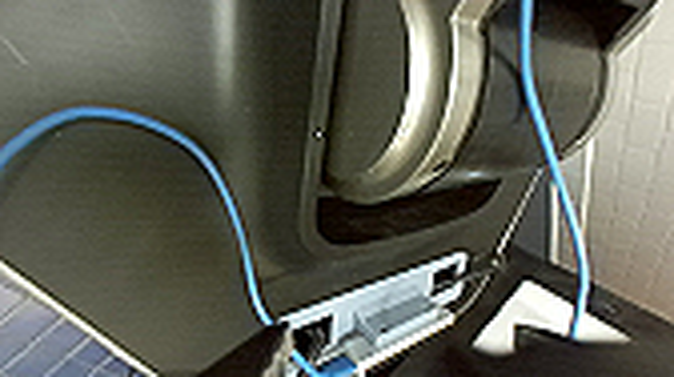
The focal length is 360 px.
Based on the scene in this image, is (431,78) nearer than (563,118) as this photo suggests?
Yes

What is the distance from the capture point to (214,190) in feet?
0.610

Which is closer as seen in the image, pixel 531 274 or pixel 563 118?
pixel 563 118

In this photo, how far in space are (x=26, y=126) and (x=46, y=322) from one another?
1.507 ft

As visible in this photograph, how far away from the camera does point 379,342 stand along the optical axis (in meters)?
0.264

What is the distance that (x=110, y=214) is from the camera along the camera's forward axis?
159 millimetres

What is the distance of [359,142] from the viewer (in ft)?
0.555

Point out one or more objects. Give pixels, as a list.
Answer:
- blue cable [214, 174]

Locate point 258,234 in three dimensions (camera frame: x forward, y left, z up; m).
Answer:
(0.207, 0.042, -0.021)

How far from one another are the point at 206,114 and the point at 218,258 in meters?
0.078

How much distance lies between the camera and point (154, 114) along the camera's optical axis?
161mm

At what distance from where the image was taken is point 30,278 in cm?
14.7

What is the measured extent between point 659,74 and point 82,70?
1.154 metres

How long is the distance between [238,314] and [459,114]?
0.167 m

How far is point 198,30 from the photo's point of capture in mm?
162

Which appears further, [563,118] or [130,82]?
[563,118]

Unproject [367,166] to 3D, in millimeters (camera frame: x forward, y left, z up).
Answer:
(167, -16, 15)

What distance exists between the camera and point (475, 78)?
14.0 cm
